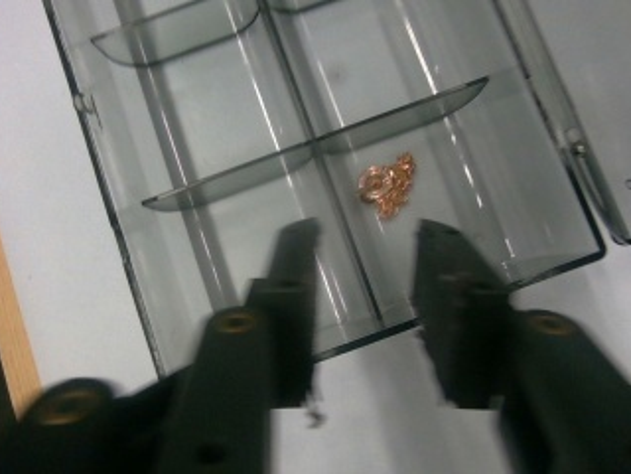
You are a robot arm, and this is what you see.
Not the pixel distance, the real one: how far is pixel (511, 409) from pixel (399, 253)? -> 9.0 cm
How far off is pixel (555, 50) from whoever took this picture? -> 15.9 cm
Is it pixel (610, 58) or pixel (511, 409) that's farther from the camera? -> pixel (610, 58)
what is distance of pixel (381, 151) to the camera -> 15.9 cm
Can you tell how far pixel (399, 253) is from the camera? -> 15.5 cm
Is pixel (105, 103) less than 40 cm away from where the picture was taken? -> yes
